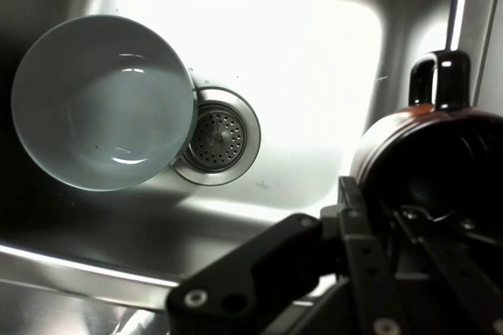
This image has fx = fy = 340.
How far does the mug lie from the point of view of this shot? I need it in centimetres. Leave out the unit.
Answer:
17.8
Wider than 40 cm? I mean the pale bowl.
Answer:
nope
